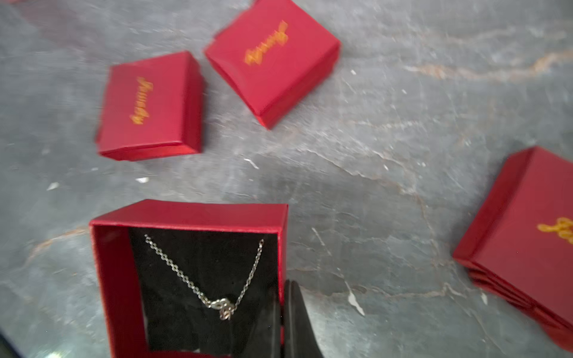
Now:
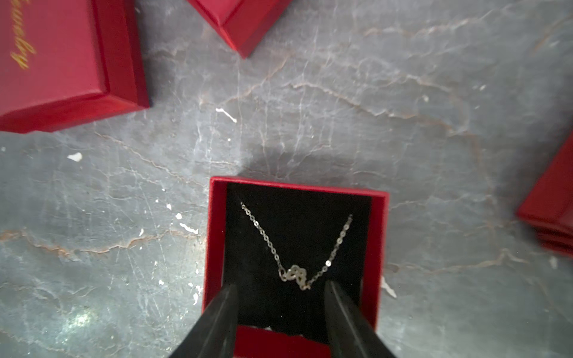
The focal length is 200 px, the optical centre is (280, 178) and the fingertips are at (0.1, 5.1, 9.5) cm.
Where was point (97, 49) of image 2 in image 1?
[182, 118]
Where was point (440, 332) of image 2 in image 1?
[399, 351]
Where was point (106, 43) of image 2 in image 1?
[187, 115]
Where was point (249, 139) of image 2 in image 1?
[265, 181]
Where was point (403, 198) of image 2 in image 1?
[370, 235]
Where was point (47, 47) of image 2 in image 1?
[155, 114]
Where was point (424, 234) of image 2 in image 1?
[385, 264]
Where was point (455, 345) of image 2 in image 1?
out of view
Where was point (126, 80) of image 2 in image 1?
[192, 136]
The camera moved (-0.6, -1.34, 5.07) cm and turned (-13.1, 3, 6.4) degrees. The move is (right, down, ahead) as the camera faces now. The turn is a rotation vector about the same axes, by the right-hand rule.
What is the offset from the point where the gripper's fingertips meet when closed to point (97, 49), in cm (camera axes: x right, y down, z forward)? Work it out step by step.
In image 1: (182, 118)
Lens distortion: small
Without the rotation = (182, 118) rotated by (13.1, -3, -6.4) degrees = (148, 75)
Disparity in x = 148 - 97 = 51 px
Pixels from centre = 148 - 280 = -132 px
Depth = (focal length × move right - pixels from centre × move ahead) / disparity = (200 × (-0.6) - (-132) × 5.07) / 51 = (-120 - (-669.24)) / 51 = 549.24 / 51 = 10.8 cm
Right of the camera ≈ -9.9 cm
Down from the camera ≈ -6.5 cm
From the fingertips = (right, down, depth) - fingertips = (-9.9, -6.5, 10.8) - (0.1, 5.1, 9.5) = (-10.0, -11.6, 1.3) cm
If I closed now, would that point be between the fingertips? no
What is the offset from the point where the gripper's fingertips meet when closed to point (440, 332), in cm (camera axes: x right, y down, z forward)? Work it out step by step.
In image 1: (399, 351)
Lens distortion: small
Without the rotation = (399, 351) rotated by (13.1, -3, -6.4) degrees = (383, 269)
Disparity in y = 269 - 332 = -63 px
Pixels from centre = 269 - 178 = 91 px
Depth = (focal length × move down - pixels from centre × move ahead) / disparity = (200 × (-1.34) - 91 × 5.07) / (-63) = (-268 - 461.37) / (-63) = -729.37 / (-63) = 11.6 cm
Right of the camera ≈ 9.3 cm
Down from the camera ≈ 8.4 cm
From the fingertips = (right, down, depth) - fingertips = (9.3, 8.4, 11.6) - (0.1, 5.1, 9.5) = (9.2, 3.3, 2.1) cm
If I closed now, would that point be between the fingertips? no
